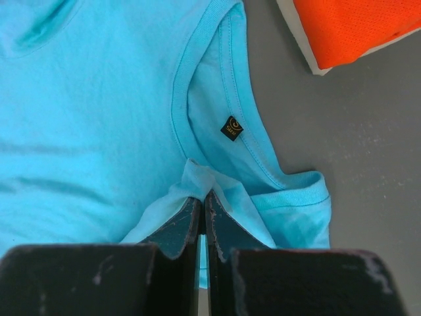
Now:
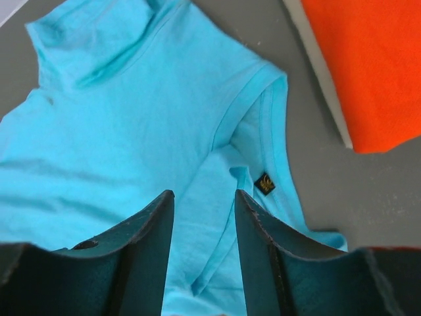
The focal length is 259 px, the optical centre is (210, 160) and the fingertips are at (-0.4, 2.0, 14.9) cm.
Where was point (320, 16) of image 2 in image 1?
out of view
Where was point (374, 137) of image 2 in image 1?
[337, 45]
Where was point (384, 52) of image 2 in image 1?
out of view
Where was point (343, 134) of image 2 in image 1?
[308, 58]
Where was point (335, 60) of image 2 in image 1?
out of view
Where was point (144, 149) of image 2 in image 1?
[101, 109]
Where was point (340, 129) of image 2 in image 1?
[305, 54]
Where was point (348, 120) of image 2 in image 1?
[308, 32]
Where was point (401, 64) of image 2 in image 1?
out of view
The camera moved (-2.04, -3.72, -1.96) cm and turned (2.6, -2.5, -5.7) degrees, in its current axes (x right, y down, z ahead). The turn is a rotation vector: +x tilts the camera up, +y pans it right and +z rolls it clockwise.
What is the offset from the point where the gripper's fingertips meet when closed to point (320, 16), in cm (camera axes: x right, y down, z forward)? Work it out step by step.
Match in image 1: out of view, so can't triangulate
Depth ≈ 17.4 cm
Right of the camera ≈ 7.5 cm
Down from the camera ≈ -9.8 cm
Offset = (right, down, depth) - fingertips = (7.5, -9.8, 17.4) - (-0.4, 2.0, 14.9) = (7.9, -11.8, 2.5) cm
Is that point where the fingertips would close? no
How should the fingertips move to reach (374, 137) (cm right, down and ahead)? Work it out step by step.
Match in image 1: (337, 45)
Lens distortion: small
Without the rotation = (337, 45) rotated by (-2.6, 2.5, 5.7) degrees = (359, 70)
Parallax in y = 70 - 137 = -67 px
Pixels from centre = 70 - 160 = -90 px
Depth = (focal length × move down - pixels from centre × move ahead) / parallax = (259 × (-3.72) - (-90) × (-1.96)) / (-67) = (-963.48 - 176.4) / (-67) = -1139.88 / (-67) = 17.0 cm
Right of the camera = (x - centre x) × depth / focal length = (374 - 210) × 17.0 / 259 = 10.8 cm
Down from the camera = (y - centre y) × depth / focal length = (137 - 160) × 17.0 / 259 = -1.5 cm
Offset = (right, down, depth) - fingertips = (10.8, -1.5, 17.0) - (-0.4, 2.0, 14.9) = (11.2, -3.5, 2.1) cm
Is that point where the fingertips would close? no
